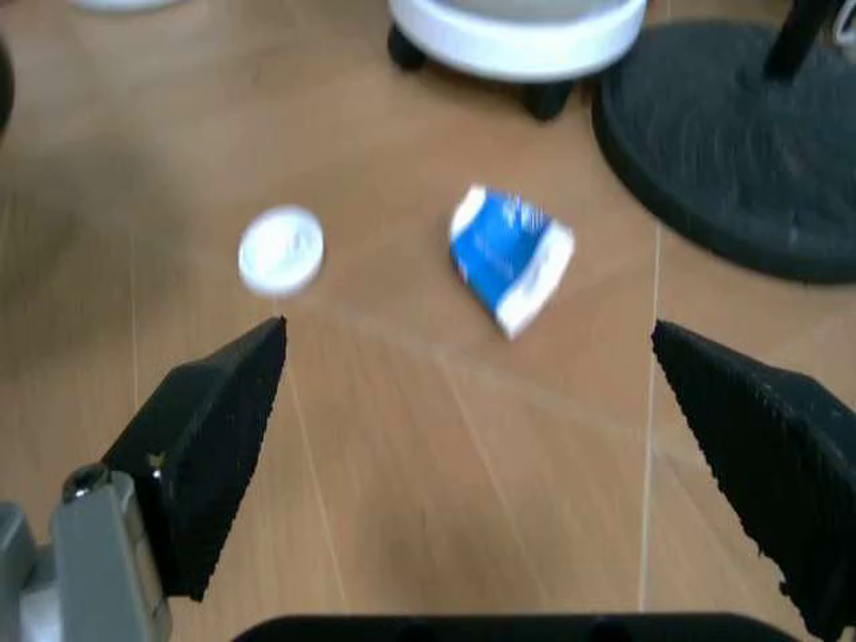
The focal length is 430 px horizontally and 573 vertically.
Operator: will need to grip the white lid located at (282,252), how wide is it
In m, please.
Robot: 0.095 meters.
Operator: Could you work out the distance between the blue wrapper located at (511,258) and the white lid located at (282,252) (m)?
Robot: 0.253 meters.
